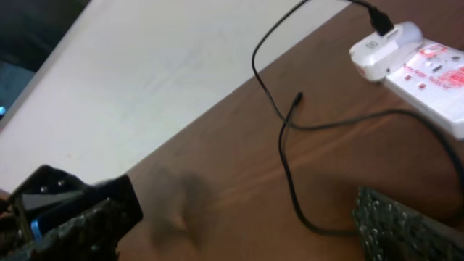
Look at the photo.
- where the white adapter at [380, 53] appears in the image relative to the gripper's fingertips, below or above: above
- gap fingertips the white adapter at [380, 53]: 26.6 cm
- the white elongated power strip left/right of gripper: right
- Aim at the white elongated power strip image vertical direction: up
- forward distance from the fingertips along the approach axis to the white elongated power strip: 16.0 cm
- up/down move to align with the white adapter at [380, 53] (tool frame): up: 4.0 cm
